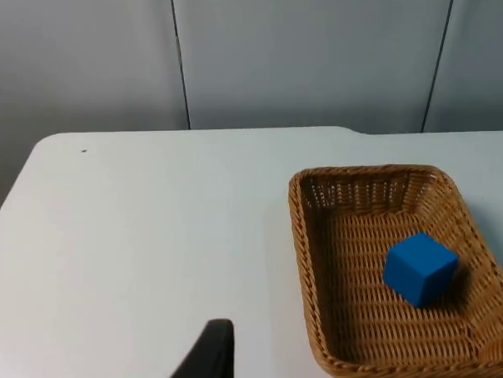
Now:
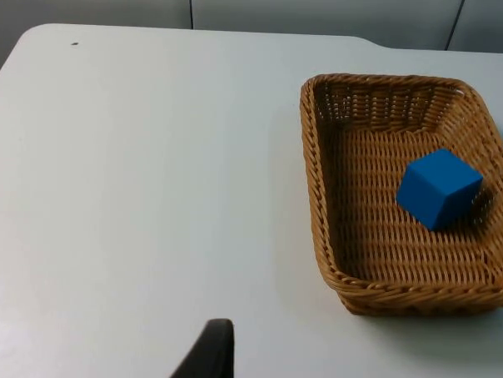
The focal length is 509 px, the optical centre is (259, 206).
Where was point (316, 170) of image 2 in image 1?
[305, 259]
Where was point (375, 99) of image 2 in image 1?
[357, 187]
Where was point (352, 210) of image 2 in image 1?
[343, 292]
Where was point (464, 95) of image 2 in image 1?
[437, 179]
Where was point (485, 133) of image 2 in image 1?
[458, 215]
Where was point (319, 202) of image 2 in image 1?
[310, 289]
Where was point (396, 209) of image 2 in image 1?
[384, 288]
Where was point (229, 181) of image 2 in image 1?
[228, 271]
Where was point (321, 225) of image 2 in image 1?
[313, 312]
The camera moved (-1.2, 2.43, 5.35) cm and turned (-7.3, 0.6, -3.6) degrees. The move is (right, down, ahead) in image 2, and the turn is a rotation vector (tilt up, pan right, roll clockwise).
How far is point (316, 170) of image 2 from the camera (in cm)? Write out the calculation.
Match in image 1: (305, 259)
Lens distortion: small
Corrected for the turn = (305, 259) rotated by (7.3, -0.6, 3.6) degrees = (298, 197)
Disparity in y = 197 - 170 = 27 px
Pixels from centre = 197 - 206 = -9 px
Depth = (focal length * move down - pixels from centre * move ahead) / disparity = (509 * 2.43 - (-9) * 5.35) / 27 = (1236.87 - (-48.15)) / 27 = 1285.02 / 27 = 47.6 cm
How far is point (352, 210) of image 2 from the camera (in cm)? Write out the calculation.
Match in image 1: (343, 292)
Lens distortion: small
Corrected for the turn = (343, 292) rotated by (7.3, -0.6, 3.6) degrees = (333, 231)
Disparity in y = 231 - 210 = 21 px
Pixels from centre = 231 - 206 = 25 px
Depth = (focal length * move down - pixels from centre * move ahead) / disparity = (509 * 2.43 - 25 * 5.35) / 21 = (1236.87 - 133.75) / 21 = 1103.12 / 21 = 52.5 cm
